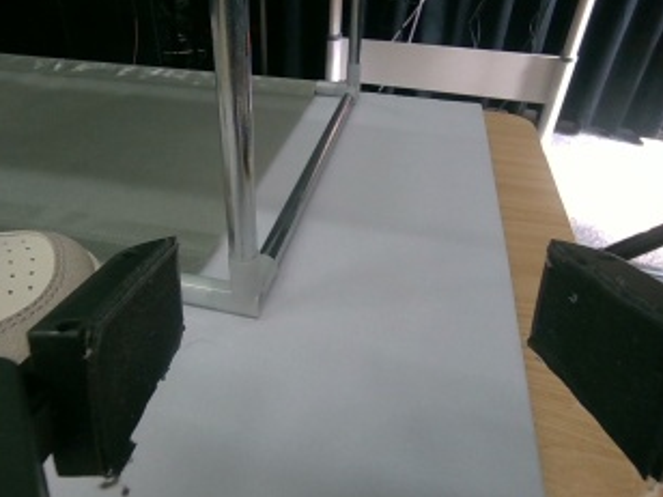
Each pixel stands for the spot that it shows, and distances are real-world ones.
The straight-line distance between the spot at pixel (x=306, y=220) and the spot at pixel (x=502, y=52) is 1531 millimeters.
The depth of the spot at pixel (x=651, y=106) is 1905 millimeters.
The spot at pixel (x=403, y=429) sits 144 millimeters from the camera.
